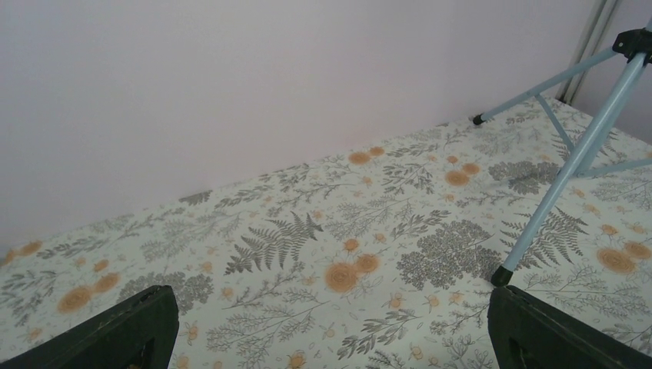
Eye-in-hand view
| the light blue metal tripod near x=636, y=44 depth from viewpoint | 0.368 meters |
